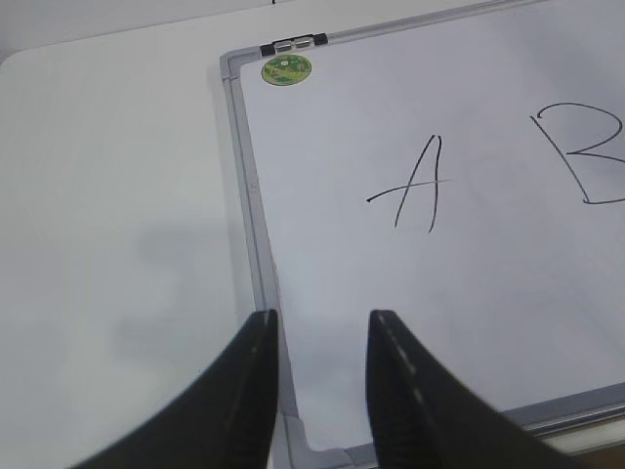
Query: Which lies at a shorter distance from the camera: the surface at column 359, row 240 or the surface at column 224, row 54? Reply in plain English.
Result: Going with the surface at column 359, row 240.
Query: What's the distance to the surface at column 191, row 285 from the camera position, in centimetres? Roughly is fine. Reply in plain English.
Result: I'd say 36 centimeters.
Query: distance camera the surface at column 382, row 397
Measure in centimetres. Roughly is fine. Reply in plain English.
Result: Maybe 10 centimeters.
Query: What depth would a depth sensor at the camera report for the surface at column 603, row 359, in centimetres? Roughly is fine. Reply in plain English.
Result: The depth is 30 centimeters.
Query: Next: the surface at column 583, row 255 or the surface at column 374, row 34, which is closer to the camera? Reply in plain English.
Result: I'd say the surface at column 583, row 255.
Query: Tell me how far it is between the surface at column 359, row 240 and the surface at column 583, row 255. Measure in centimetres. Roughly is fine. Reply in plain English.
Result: approx 16 centimeters
